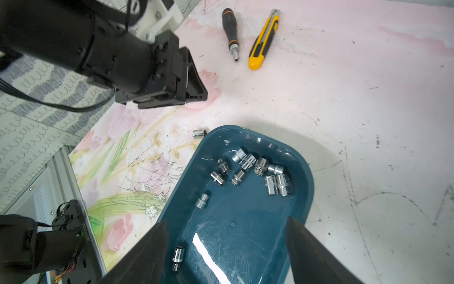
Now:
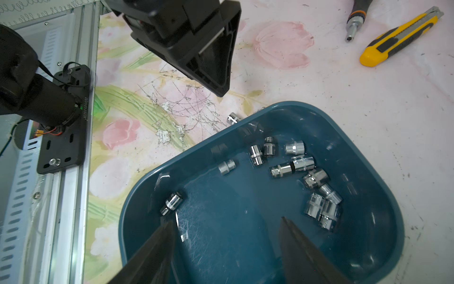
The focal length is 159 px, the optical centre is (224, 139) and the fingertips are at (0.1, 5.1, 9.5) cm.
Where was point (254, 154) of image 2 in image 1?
[215, 178]
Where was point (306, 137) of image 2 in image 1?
[242, 142]
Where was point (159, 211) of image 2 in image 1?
[171, 270]
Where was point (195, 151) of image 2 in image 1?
[171, 203]
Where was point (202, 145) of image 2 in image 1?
[173, 195]
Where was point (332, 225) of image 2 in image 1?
[287, 190]
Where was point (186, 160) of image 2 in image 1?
[169, 215]
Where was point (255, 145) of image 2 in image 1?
[212, 172]
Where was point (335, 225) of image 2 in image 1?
[290, 188]
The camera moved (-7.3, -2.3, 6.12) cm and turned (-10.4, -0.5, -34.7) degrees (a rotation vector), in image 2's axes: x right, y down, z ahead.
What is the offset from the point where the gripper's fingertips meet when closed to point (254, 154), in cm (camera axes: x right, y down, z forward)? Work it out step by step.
Same point in image 1: (215, 178)
Lens distortion: small
Without the rotation = (215, 178) rotated by (10.4, 0.5, 34.7) degrees = (205, 139)
Disparity in x = 205 − 254 = -49 px
Pixels from centre = 205 − 224 = -19 px
Depth = (focal length × move right − pixels from centre × move ahead) / disparity = (159 × (-7.3) − (-19) × 6.12) / (-49) = (-1160.7 − (-116.28)) / (-49) = -1044.42 / (-49) = 21.3 cm
Right of the camera = (x − centre x) × depth / focal length = (254 − 224) × 21.3 / 159 = 4.0 cm
Down from the camera = (y − centre y) × depth / focal length = (154 − 139) × 21.3 / 159 = 2.0 cm
From the fingertips = (right, down, depth) − fingertips = (4.0, 2.0, 21.3) − (0.1, 5.1, 9.5) = (3.9, -3.1, 11.8) cm
Between the fingers? no
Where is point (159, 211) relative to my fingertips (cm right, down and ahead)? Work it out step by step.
Same point in image 1: (171, 270)
Lens distortion: small, but non-square pixels can throw off triangulation
Depth ≈ 21.2 cm
Right of the camera ≈ -8.7 cm
Down from the camera ≈ 9.0 cm
From the fingertips = (right, down, depth) − fingertips = (-8.7, 9.0, 21.2) − (0.1, 5.1, 9.5) = (-8.8, 3.9, 11.7) cm
Between the fingers? no
